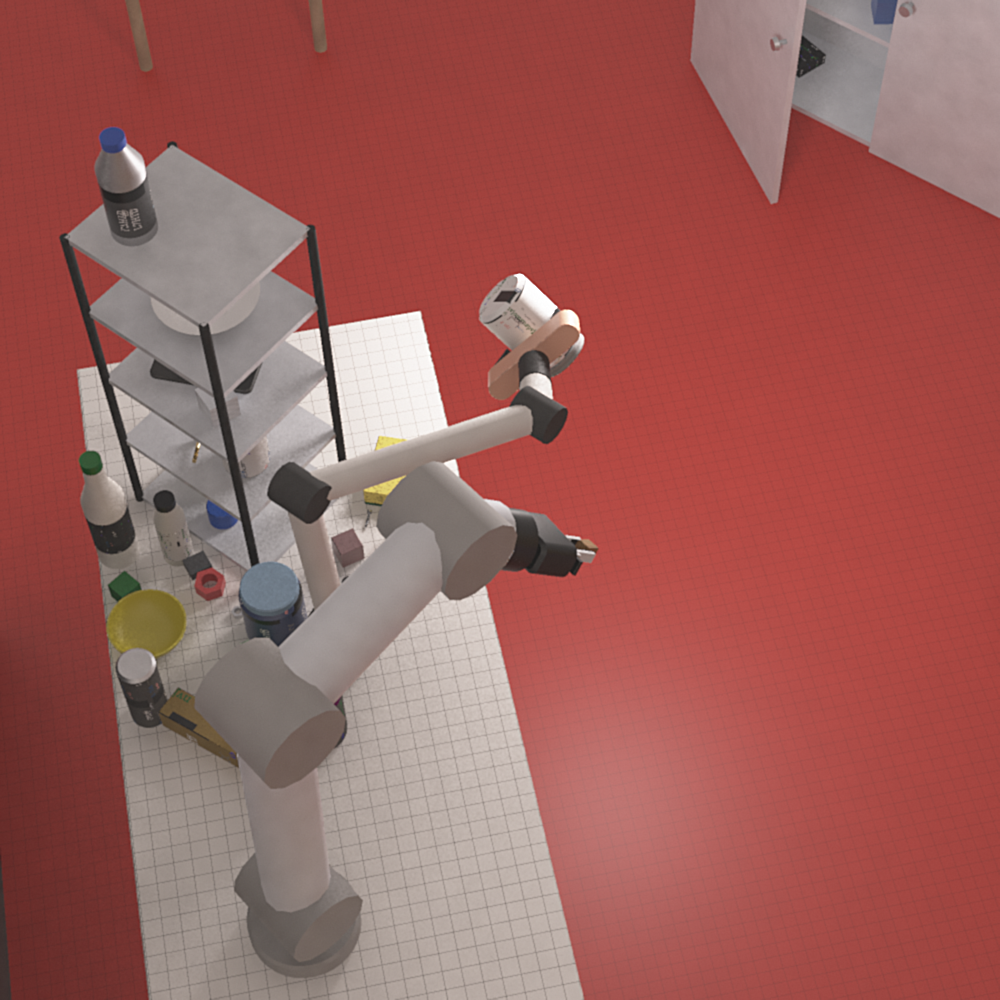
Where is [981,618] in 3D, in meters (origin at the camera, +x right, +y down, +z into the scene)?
(0.857, 0.211, 3.640)

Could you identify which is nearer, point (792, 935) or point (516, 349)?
point (516, 349)

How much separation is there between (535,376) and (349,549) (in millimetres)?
431

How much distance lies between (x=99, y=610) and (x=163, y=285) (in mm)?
1330

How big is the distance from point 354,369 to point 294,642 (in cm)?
100.0

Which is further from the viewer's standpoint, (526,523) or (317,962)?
(317,962)

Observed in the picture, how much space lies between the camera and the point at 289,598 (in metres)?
2.76

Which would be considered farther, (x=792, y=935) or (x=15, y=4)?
(x=15, y=4)

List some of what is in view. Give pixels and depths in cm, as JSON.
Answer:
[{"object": "block", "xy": [196, 564], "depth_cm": 290.8}]

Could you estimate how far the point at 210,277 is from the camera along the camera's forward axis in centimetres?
247.4

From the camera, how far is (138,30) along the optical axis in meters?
4.33

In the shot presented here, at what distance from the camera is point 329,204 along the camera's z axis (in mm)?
4211

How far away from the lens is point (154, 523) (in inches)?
112.22

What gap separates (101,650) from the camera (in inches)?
142.95

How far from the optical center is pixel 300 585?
2.79 meters

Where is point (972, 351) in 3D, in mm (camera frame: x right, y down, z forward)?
(918, -288, 3973)

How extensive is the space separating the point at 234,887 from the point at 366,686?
383mm

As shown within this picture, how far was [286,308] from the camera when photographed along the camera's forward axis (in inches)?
103.44
